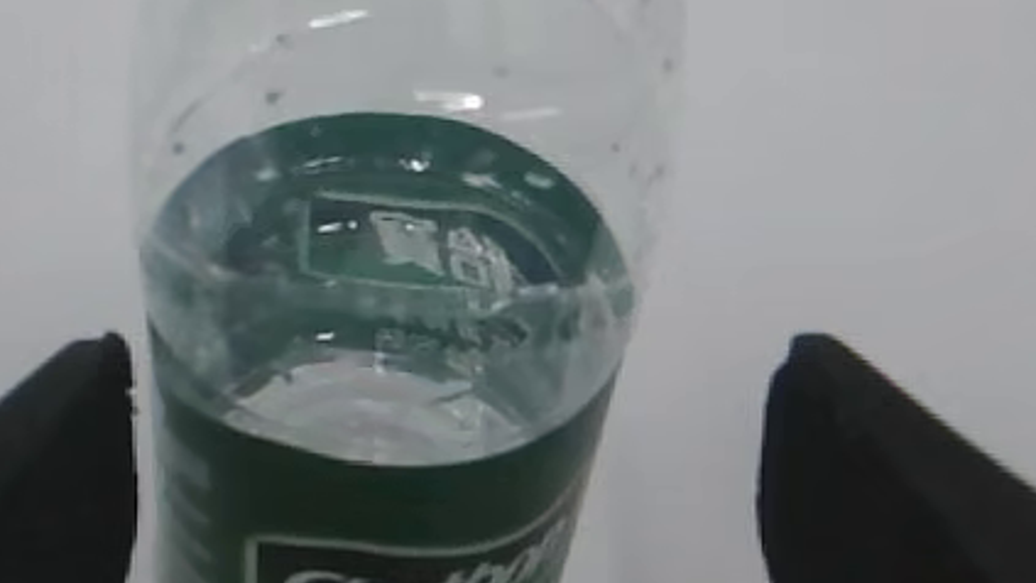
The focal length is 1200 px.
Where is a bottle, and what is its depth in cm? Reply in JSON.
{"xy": [410, 42], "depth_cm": 32.8}
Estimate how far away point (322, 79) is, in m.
0.309
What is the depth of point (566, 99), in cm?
31.3
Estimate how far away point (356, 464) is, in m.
0.123
